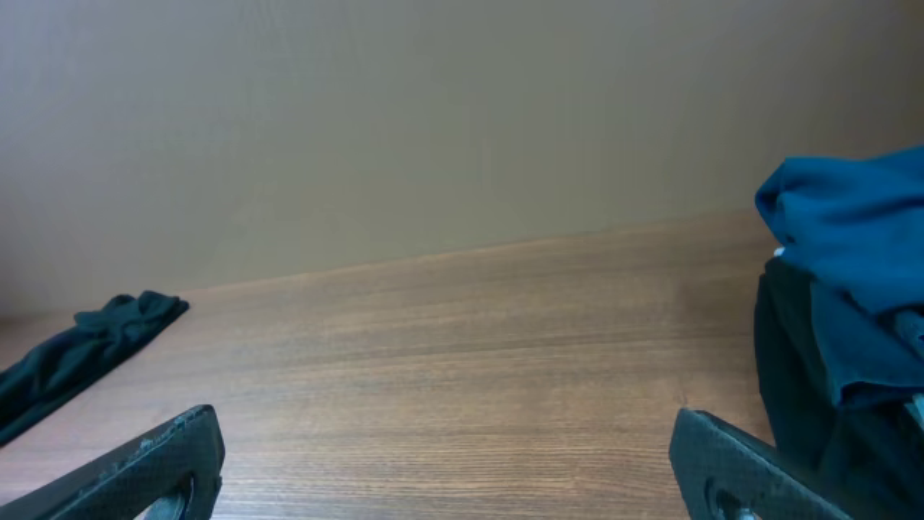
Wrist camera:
### Which direction and how far sideways to align the fingertips with the fabric at 839,204 in meters? Round it.
right by 0.23 m

### Moving forward 0.5 m along where it's aimed, does the hand stay short of the fabric at 839,204? (yes/no)
no

